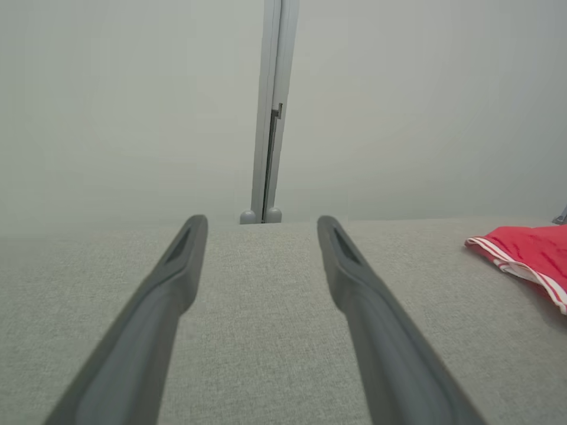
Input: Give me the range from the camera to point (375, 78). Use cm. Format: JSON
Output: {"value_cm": 66.7}
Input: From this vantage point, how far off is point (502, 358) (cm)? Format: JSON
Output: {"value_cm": 25.2}
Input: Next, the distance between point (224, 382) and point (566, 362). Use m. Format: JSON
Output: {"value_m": 0.294}
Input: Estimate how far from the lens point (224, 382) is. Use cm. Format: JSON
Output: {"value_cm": 21.0}
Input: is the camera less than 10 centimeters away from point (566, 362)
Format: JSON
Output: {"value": false}
